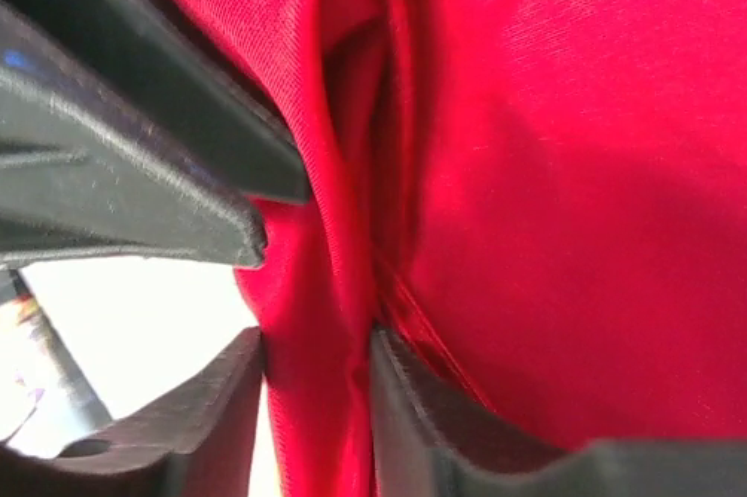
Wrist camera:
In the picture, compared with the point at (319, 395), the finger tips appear higher.
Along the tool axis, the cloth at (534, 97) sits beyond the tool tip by 7 mm.
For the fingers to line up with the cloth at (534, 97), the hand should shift 39 mm right.
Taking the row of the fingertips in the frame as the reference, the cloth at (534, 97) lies above it.
